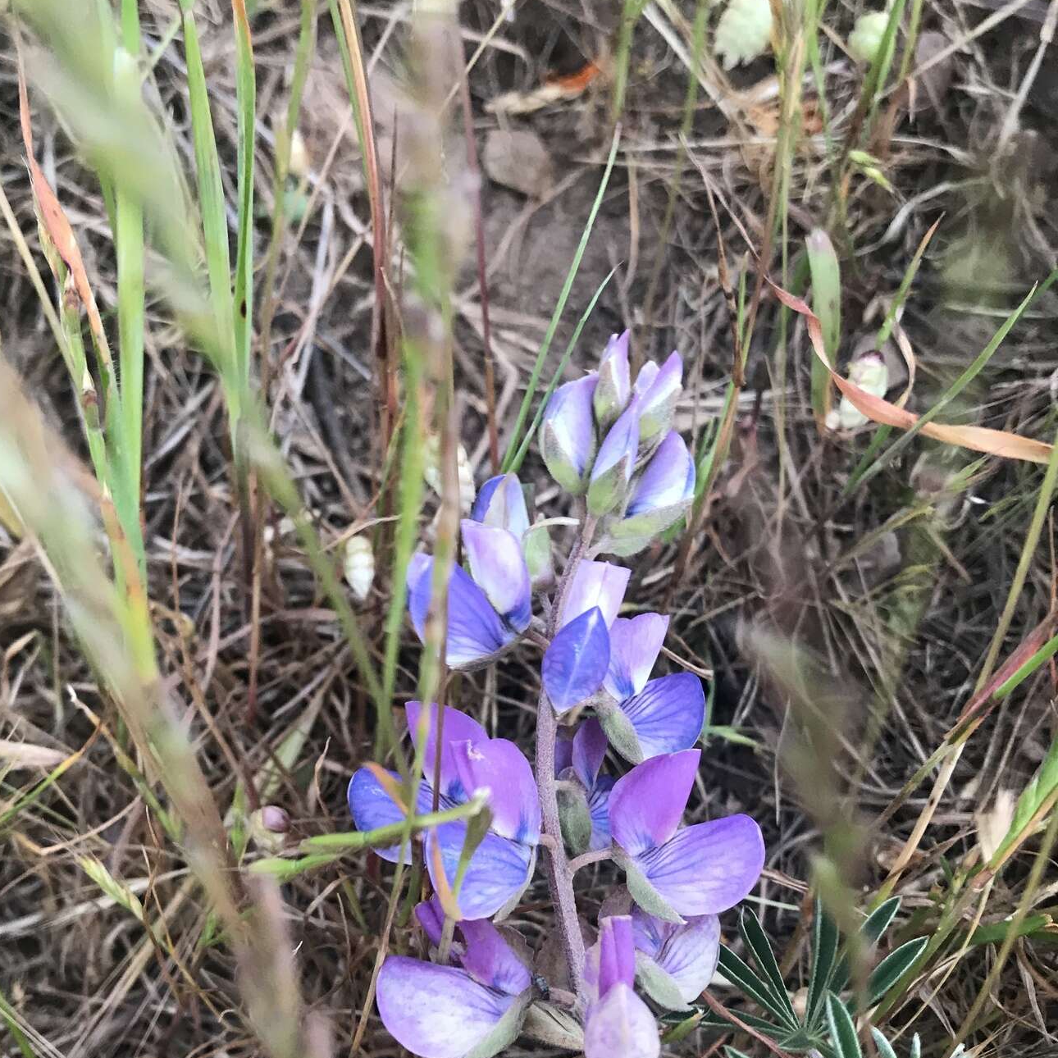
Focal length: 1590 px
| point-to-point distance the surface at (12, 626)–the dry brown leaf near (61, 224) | 0.064 m |
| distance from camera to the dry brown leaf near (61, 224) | 0.136 m |
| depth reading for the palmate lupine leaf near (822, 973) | 0.139 m |
